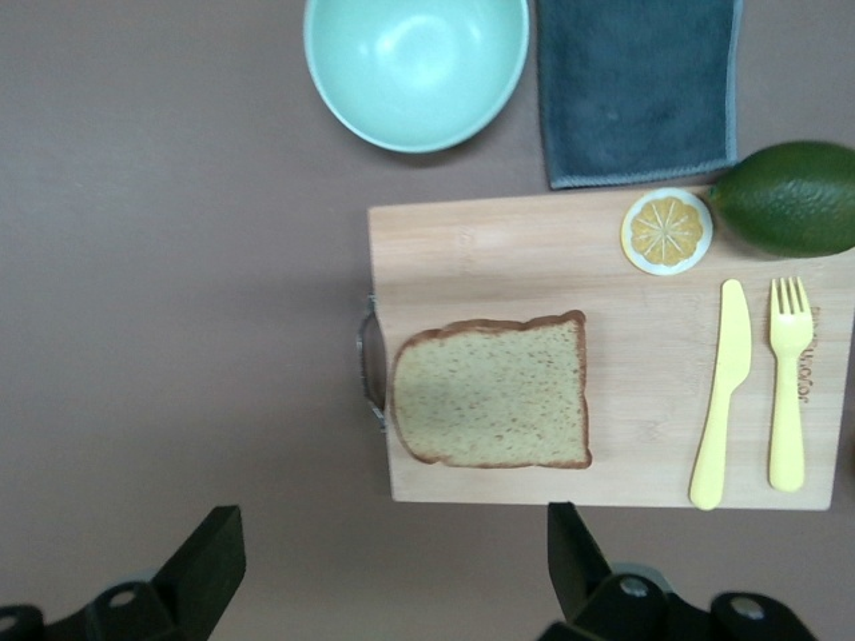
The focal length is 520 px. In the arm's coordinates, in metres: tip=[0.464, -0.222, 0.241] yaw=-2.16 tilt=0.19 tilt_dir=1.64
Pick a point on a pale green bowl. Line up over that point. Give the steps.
Pale green bowl: pixel (414, 74)
Spot straight below the gripper: (457, 338)
Gap right in the image ≈ -0.030 m
Gap up in the image ≈ 0.178 m
Image right, in the arm's axes = (cos(yaw), sin(yaw)) = (cos(-2.16), sin(-2.16)) = (-0.556, -0.831)
Image up, in the arm's axes = (-sin(yaw), cos(yaw)) = (0.831, -0.556)
Move = gap right × image right + gap up × image up = -0.030 × (-0.556, -0.831) + 0.178 × (0.831, -0.556) = (0.165, -0.074) m
Target = tip + move = (0.464, -0.222) + (0.165, -0.074) = (0.629, -0.296) m
Distance to move = √(0.165² + (-0.074)²) = 0.181 m
Lined up before moving (within 0.02 m)? 0.181 ≥ 0.02, so no
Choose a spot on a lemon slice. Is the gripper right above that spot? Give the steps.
Lemon slice: pixel (665, 233)
Spot straight below the gripper: (457, 338)
Gap right in the image ≈ 0.139 m
Gap up in the image ≈ 0.074 m
Image right, in the arm's axes = (cos(yaw), sin(yaw)) = (cos(-2.16), sin(-2.16)) = (-0.556, -0.831)
Image up, in the arm's axes = (-sin(yaw), cos(yaw)) = (0.831, -0.556)
Move = gap right × image right + gap up × image up = 0.139 × (-0.556, -0.831) + 0.074 × (0.831, -0.556) = (-0.016, -0.157) m
Target = tip + move = (0.464, -0.222) + (-0.016, -0.157) = (0.448, -0.379) m
Distance to move = √((-0.016)² + (-0.157)²) = 0.158 m
Lined up (within 0.02 m)? 0.158 ≥ 0.02, so no
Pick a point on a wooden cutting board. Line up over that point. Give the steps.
Wooden cutting board: pixel (515, 259)
Spot straight below the gripper: (457, 338)
Gap right in the image ≈ 0.040 m
Gap up in the image ≈ 0.054 m
Image right, in the arm's axes = (cos(yaw), sin(yaw)) = (cos(-2.16), sin(-2.16)) = (-0.556, -0.831)
Image up, in the arm's axes = (-sin(yaw), cos(yaw)) = (0.831, -0.556)
Move = gap right × image right + gap up × image up = 0.040 × (-0.556, -0.831) + 0.054 × (0.831, -0.556) = (0.023, -0.063) m
Target = tip + move = (0.464, -0.222) + (0.023, -0.063) = (0.487, -0.285) m
Distance to move = √(0.023² + (-0.063)²) = 0.067 m
Lined up before moving (within 0.02 m)? 0.067 ≥ 0.02, so no
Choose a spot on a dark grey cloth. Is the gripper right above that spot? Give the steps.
Dark grey cloth: pixel (636, 87)
Spot straight below the gripper: (457, 338)
Gap right in the image ≈ 0.115 m
Gap up in the image ≈ 0.167 m
Image right, in the arm's axes = (cos(yaw), sin(yaw)) = (cos(-2.16), sin(-2.16)) = (-0.556, -0.831)
Image up, in the arm's axes = (-sin(yaw), cos(yaw)) = (0.831, -0.556)
Move = gap right × image right + gap up × image up = 0.115 × (-0.556, -0.831) + 0.167 × (0.831, -0.556) = (0.075, -0.188) m
Target = tip + move = (0.464, -0.222) + (0.075, -0.188) = (0.539, -0.410) m
Distance to move = √(0.075² + (-0.188)²) = 0.202 m
Lined up (within 0.02 m)? 0.202 ≥ 0.02, so no
